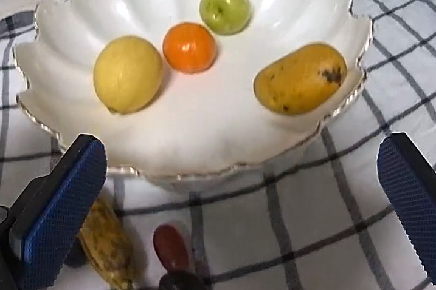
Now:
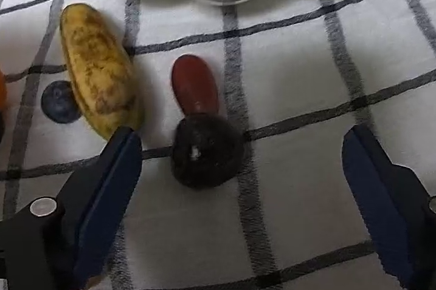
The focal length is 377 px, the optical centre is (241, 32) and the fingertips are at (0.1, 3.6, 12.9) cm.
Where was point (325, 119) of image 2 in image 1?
[263, 268]
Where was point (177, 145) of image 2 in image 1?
[161, 289]
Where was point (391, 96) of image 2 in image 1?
[312, 251]
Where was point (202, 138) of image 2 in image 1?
[178, 289]
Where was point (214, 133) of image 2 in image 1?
[186, 284]
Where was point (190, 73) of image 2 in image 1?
[166, 241]
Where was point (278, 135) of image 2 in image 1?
[230, 280]
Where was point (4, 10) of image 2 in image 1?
[9, 159]
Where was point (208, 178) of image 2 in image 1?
out of view
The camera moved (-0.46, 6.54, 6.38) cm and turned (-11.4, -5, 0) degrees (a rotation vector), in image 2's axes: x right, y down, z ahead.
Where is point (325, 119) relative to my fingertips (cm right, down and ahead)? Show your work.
Same point in image 1: (263, 268)
Lens distortion: too large to triangulate
Depth ≈ 15.3 cm
Right of the camera ≈ 3.6 cm
Down from the camera ≈ 3.7 cm
Offset = (right, down, depth) - fingertips = (3.6, 3.7, 15.3) - (0.1, 3.6, 12.9) = (3.5, 0.1, 2.4) cm
Between the fingers? no
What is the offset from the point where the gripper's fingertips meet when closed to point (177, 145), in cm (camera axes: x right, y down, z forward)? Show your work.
Same point in image 1: (161, 289)
Lens distortion: too large to triangulate
Depth ≈ 13.3 cm
Right of the camera ≈ -2.4 cm
Down from the camera ≈ 4.2 cm
Offset = (right, down, depth) - fingertips = (-2.4, 4.2, 13.3) - (0.1, 3.6, 12.9) = (-2.5, 0.6, 0.4) cm
Between the fingers? maybe
